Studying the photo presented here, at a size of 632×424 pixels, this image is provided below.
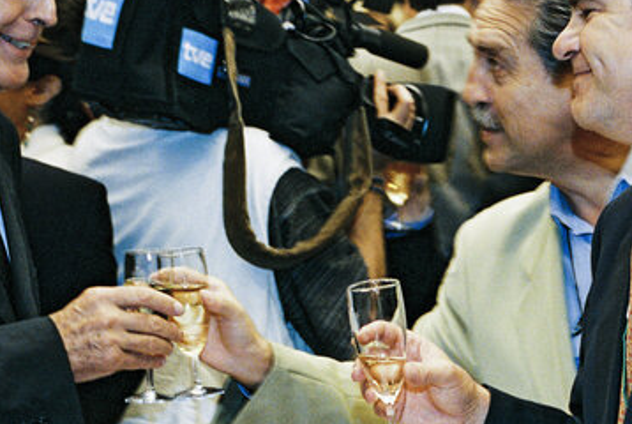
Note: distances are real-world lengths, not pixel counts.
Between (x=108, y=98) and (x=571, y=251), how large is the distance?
89 cm

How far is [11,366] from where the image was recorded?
66.8 inches

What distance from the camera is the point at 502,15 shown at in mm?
2453

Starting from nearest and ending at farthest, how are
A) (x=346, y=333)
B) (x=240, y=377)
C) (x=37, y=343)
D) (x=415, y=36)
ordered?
(x=37, y=343)
(x=240, y=377)
(x=346, y=333)
(x=415, y=36)

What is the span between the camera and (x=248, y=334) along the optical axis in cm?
204

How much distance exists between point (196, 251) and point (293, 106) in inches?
26.8

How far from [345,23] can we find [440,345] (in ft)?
2.36

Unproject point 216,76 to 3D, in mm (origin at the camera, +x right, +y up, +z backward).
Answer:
(-189, 255, -2452)

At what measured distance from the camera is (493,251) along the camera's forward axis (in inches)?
92.5

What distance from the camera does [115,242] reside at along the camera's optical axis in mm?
2604

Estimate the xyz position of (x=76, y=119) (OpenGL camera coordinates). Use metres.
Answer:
(-0.59, 0.23, -3.19)

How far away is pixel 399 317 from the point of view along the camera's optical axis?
5.86 feet

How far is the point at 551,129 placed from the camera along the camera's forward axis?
236cm

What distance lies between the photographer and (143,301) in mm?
1738

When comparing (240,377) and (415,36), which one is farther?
(415,36)

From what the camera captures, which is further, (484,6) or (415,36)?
(415,36)

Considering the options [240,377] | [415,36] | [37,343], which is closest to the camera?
[37,343]

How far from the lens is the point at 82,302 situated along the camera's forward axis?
1.75 meters

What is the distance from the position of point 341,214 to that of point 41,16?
2.41 ft

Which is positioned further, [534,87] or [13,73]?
[534,87]

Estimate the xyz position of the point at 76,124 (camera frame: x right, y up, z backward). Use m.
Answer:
(-0.59, 0.21, -3.19)

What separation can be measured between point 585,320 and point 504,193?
1480 mm

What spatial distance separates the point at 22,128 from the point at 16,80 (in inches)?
48.7
